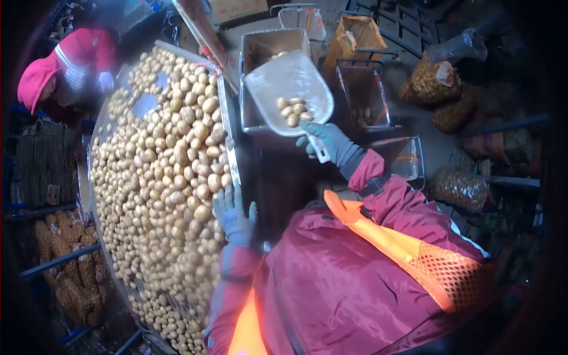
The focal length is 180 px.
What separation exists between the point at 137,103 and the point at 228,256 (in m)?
0.834

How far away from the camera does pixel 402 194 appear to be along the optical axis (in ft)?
0.989

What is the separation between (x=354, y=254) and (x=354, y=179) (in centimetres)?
20.5

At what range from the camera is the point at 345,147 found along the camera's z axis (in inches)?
14.74

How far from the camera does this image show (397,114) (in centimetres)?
119.8

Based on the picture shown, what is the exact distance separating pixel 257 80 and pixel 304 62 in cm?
14.9

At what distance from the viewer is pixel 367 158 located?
0.342 metres

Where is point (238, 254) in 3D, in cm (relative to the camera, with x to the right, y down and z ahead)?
(-9.7, 20.6, 41.2)

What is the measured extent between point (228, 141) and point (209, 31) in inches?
13.60

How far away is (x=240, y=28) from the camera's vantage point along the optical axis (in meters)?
1.337

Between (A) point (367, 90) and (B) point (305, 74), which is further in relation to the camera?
(A) point (367, 90)

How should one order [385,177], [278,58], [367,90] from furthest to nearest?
[367,90]
[278,58]
[385,177]

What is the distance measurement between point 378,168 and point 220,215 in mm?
415

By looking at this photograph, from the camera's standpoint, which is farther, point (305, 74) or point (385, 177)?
point (305, 74)

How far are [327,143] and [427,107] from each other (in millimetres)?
1503

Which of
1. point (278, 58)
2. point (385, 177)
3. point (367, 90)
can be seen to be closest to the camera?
point (385, 177)

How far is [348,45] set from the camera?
2.141 feet

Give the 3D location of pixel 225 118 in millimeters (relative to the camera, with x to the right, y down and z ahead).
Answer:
(-168, -169, 552)

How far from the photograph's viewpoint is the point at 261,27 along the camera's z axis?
4.405 ft

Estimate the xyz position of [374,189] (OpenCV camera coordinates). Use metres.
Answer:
(0.206, 0.038, 0.348)

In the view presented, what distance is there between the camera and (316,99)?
464 millimetres

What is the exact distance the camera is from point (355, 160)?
37.0cm
